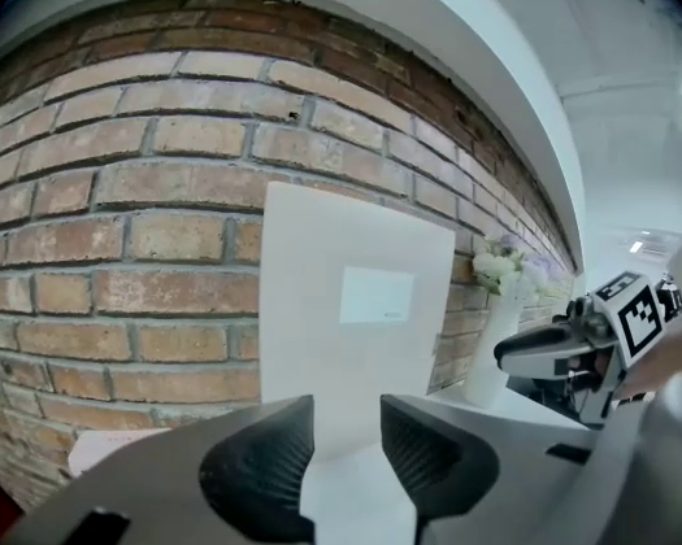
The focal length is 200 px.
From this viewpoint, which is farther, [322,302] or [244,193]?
[244,193]

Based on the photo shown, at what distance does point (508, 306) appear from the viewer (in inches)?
12.24

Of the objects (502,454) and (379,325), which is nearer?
(502,454)

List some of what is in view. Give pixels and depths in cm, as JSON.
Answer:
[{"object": "white panel", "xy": [347, 315], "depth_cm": 19.1}]

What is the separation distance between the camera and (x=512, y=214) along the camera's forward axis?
0.485 m

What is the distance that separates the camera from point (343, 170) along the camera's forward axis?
253 millimetres

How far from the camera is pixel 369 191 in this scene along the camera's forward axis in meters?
0.271

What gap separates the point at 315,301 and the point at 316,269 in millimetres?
30

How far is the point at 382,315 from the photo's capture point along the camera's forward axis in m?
0.209

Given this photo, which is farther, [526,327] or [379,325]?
[526,327]

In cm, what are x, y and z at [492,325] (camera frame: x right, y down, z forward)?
(31.3, 10.1, 33.2)

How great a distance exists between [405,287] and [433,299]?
2.16 inches

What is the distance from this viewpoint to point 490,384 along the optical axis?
0.315 meters

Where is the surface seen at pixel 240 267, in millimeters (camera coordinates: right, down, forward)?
(-112, -7, 209)

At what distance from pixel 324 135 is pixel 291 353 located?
0.268 metres

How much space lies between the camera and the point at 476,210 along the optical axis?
0.388m

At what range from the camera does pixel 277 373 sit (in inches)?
6.55

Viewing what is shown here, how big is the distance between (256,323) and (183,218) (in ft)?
0.475
